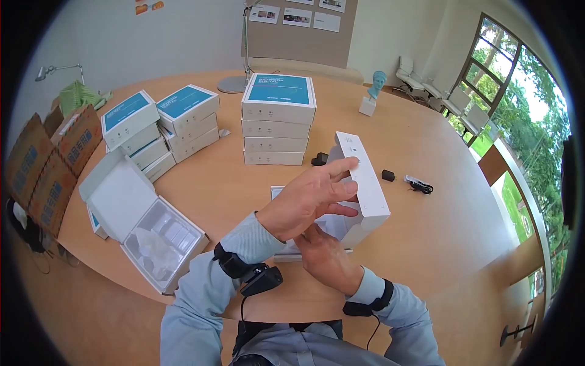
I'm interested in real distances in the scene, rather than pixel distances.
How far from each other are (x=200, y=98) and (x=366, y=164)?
0.489 m

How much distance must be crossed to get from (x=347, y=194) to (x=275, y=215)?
0.086 metres

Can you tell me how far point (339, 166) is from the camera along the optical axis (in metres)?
0.259

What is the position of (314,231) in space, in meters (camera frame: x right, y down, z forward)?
(0.041, 0.084, 0.313)

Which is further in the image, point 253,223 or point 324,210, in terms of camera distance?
point 324,210

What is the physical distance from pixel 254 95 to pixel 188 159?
30.6cm

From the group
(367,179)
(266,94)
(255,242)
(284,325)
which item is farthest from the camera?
(284,325)

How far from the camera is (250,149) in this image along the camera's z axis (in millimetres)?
508

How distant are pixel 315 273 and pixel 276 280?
85 millimetres

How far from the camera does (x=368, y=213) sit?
9.39 inches

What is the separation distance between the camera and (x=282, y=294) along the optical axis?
349 millimetres

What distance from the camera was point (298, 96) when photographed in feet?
1.410

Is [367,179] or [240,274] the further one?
[367,179]

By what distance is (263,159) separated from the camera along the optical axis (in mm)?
539

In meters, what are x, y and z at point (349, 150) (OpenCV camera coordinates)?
(0.101, -0.054, 0.307)

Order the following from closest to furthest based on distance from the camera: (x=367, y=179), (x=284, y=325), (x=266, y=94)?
(x=367, y=179), (x=266, y=94), (x=284, y=325)

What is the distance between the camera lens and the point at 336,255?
29.8cm

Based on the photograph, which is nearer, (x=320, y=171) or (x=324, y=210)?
(x=320, y=171)

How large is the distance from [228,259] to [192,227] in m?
0.197

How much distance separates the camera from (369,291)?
27.5 centimetres

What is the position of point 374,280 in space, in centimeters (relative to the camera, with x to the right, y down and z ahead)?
(15.3, 17.8, 28.4)

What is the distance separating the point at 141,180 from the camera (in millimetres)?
370

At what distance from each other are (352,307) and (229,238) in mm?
283
